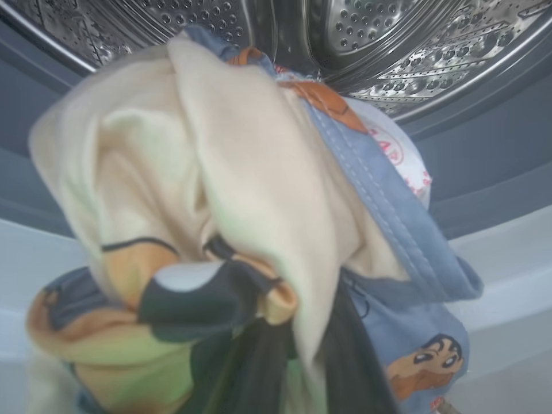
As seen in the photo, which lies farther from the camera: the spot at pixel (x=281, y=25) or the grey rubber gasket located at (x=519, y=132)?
spot at pixel (x=281, y=25)
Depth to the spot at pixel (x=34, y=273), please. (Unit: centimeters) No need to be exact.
12
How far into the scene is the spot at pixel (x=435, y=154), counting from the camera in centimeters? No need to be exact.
13
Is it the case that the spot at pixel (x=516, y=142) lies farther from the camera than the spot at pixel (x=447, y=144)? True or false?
False.
